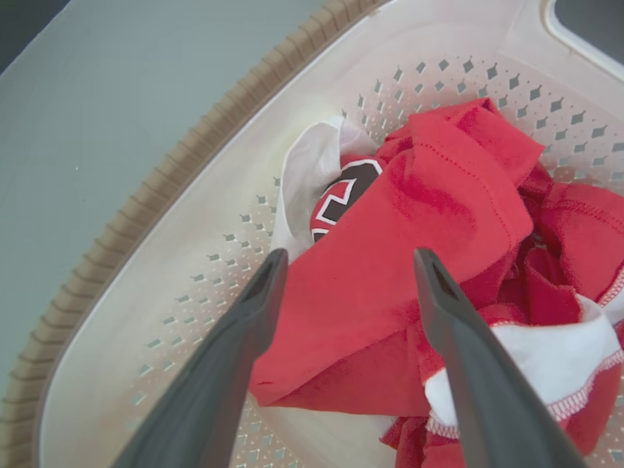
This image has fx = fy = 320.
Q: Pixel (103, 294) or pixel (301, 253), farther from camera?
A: pixel (301, 253)
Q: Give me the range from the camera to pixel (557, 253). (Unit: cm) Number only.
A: 15.8
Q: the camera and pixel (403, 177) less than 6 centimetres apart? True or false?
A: False
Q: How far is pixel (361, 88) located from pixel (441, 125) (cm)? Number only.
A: 5.3
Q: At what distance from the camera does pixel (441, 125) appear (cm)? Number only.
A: 13.5
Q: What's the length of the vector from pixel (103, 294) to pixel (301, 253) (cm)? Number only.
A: 8.9
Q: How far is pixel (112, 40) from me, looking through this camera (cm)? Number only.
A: 33.6
